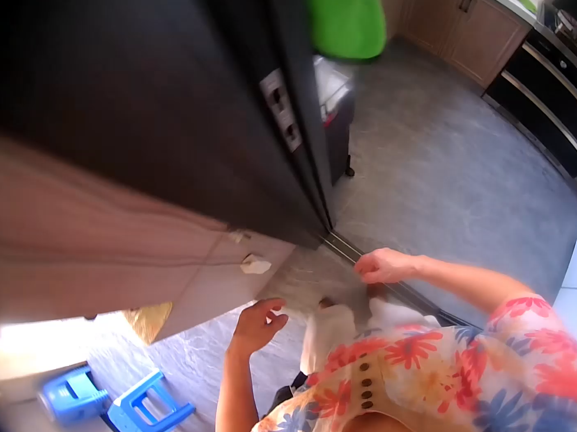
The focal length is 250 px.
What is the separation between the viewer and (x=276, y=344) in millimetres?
1152

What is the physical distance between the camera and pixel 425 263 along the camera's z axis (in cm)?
35.9

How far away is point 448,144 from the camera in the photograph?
111.4 cm

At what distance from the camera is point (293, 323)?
1157 millimetres

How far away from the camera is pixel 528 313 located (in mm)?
175

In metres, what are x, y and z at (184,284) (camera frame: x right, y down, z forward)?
(-0.218, 0.137, 0.477)

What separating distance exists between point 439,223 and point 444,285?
2.976 ft

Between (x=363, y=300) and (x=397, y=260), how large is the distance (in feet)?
2.780

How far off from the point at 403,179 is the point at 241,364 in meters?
1.142

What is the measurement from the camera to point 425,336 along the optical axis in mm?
221

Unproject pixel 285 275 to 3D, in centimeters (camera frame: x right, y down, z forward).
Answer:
(-1.9, 29.4, 123.1)

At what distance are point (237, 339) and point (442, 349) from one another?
29.3 cm

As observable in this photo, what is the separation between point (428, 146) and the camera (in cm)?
114.2

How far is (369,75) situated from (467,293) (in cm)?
124.4

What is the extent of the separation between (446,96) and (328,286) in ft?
4.092

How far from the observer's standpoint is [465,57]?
2.959 ft

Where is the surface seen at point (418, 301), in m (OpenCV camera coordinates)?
(0.621, 0.428, 1.070)

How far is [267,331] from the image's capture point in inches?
15.13
